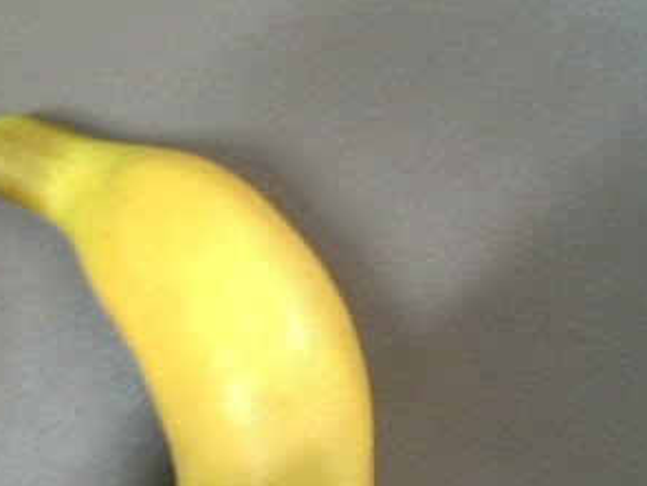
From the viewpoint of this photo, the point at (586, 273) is 172 millimetres away.
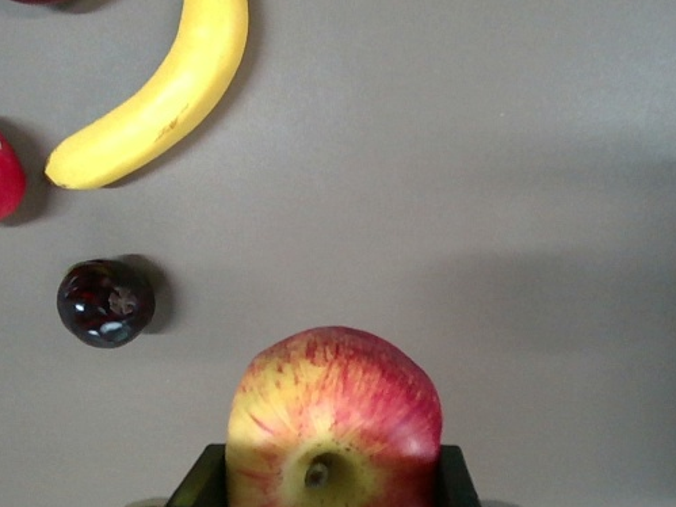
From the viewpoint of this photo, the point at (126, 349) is 412 millimetres away.
